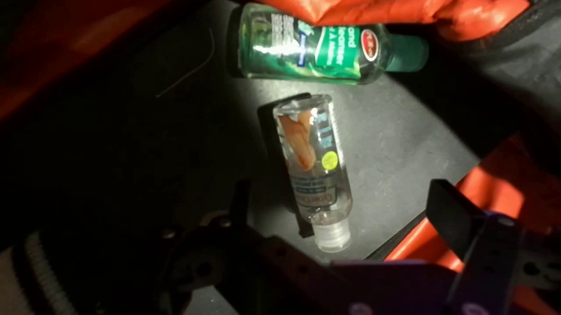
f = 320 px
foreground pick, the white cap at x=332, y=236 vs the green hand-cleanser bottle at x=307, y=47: the green hand-cleanser bottle
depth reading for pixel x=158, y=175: 188 millimeters
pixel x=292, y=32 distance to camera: 167 millimeters
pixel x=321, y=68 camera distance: 178 millimeters
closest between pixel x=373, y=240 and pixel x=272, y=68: pixel x=272, y=68
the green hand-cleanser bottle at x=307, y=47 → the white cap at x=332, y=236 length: 114 millimeters
